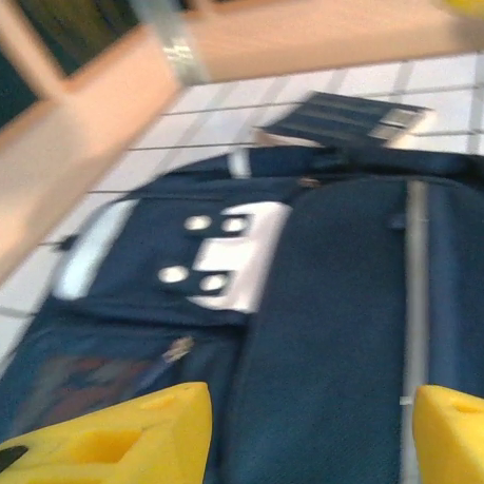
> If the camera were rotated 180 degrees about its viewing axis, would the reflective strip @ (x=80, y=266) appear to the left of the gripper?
No.
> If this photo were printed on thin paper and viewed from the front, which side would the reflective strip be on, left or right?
Left.
